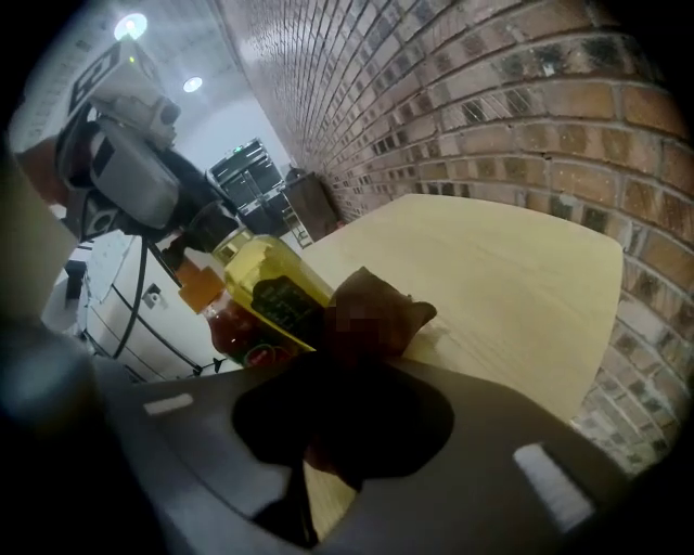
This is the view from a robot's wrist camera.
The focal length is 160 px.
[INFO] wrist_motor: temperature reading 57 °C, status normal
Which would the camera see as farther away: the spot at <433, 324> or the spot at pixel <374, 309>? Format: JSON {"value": "spot at <433, 324>"}
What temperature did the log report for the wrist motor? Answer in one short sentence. The log reported a wrist motor temperature of 57 °C.
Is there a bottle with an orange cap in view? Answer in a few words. Yes, there is one.
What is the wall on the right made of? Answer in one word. Brick
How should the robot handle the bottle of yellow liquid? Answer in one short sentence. Grip it gently but firmly around the body and keep it upright so it doesn't spill.
